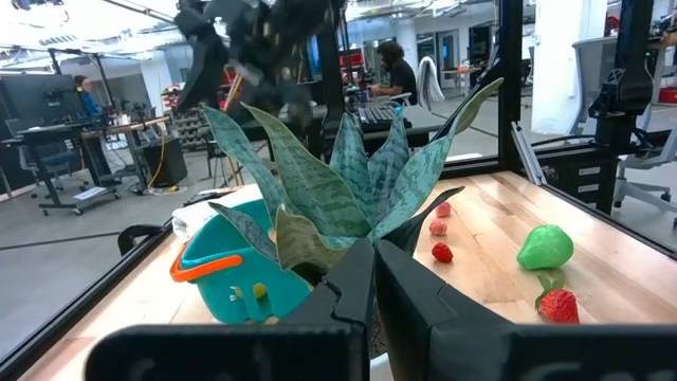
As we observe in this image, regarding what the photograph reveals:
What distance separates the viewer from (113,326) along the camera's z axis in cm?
44.4

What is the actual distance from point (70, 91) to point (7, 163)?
1.014 m

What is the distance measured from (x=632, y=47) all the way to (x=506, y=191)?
1.252 feet

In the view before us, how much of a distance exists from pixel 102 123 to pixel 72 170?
2.071 ft

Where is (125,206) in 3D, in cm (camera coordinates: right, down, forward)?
(-230.8, 13.3, 363.0)

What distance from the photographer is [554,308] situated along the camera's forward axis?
337 millimetres

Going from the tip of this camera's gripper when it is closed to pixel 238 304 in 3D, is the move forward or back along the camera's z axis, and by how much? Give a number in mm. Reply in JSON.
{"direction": "forward", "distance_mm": 268}

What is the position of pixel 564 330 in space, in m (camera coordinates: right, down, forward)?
(0.023, 0.014, 0.035)

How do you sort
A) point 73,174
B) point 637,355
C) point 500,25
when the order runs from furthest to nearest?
point 73,174
point 500,25
point 637,355

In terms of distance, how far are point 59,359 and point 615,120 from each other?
1039 mm

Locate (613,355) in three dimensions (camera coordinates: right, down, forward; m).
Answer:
(0.028, 0.017, 0.035)

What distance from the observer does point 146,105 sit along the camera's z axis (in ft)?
14.334

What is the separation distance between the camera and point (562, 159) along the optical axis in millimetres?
736

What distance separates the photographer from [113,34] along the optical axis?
13.397ft

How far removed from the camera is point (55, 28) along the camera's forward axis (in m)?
3.917

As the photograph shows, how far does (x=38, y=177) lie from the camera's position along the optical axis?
12.099 ft

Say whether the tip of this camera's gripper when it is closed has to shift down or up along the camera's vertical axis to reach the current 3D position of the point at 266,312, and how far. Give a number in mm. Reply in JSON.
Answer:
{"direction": "down", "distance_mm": 114}

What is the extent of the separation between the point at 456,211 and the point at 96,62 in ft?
16.668

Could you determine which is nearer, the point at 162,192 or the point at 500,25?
the point at 500,25

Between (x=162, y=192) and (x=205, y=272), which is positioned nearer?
(x=205, y=272)

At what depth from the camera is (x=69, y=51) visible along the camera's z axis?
4083 millimetres

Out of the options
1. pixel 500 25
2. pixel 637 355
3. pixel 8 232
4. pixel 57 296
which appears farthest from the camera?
pixel 8 232

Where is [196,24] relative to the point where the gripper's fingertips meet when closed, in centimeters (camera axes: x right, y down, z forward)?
(-16.2, -19.6, 24.5)

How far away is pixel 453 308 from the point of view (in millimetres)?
62

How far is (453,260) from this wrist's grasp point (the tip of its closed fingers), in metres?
0.380

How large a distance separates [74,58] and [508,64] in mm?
5154
